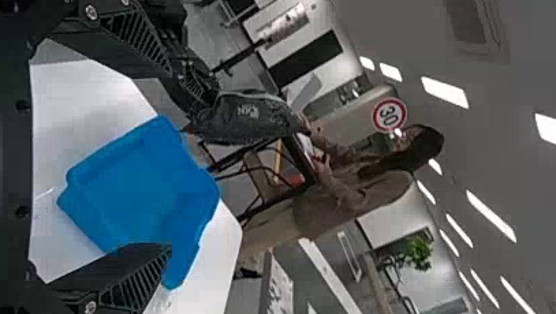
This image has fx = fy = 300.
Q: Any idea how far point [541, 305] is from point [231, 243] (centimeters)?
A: 638.9 cm.
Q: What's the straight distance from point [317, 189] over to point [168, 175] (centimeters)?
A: 93.9 cm.
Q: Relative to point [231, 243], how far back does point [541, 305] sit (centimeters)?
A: 400.1 cm.
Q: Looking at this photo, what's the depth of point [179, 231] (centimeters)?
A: 60.2 cm.
